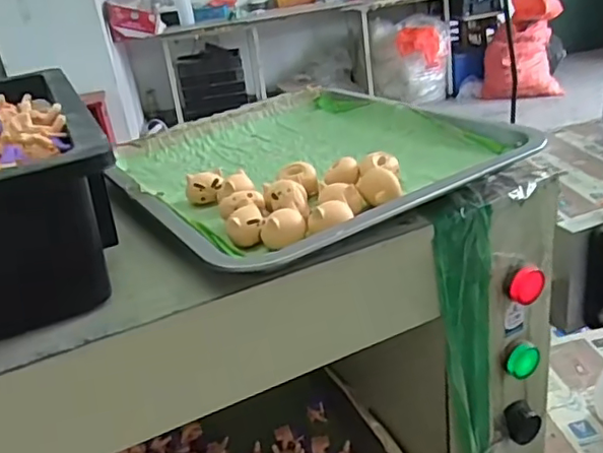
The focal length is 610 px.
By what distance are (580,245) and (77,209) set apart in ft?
0.826

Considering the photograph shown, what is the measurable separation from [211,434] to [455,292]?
403 millimetres

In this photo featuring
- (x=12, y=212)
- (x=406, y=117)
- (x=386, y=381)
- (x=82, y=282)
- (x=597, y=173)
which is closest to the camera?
(x=12, y=212)

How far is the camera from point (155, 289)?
34.7 cm

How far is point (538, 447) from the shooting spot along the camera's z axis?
0.526m

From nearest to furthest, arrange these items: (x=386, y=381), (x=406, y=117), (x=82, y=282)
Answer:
(x=82, y=282) < (x=406, y=117) < (x=386, y=381)

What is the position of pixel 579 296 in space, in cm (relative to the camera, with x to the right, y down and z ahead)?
(14.1, 3.5, 30.9)

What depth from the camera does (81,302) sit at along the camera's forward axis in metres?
0.333

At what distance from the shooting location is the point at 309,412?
60.9cm

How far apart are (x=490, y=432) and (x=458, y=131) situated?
0.239m

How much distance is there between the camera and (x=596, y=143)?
113.8 cm

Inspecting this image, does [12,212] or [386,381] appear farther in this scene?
[386,381]

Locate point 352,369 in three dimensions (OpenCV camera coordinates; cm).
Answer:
(5.2, 14.6, 62.0)

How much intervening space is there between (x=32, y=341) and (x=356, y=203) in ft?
0.670

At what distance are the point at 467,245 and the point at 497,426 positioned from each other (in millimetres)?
170

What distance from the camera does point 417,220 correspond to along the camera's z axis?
1.278ft

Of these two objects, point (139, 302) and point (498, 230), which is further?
point (498, 230)

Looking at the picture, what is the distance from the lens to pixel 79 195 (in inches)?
12.10

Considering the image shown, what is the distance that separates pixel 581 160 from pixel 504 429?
0.752 m

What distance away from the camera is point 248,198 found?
1.289ft

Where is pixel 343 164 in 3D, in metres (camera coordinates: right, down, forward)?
(0.030, -0.045, 0.433)

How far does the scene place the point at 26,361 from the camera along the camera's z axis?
30.3 cm

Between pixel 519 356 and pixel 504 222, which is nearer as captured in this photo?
pixel 504 222
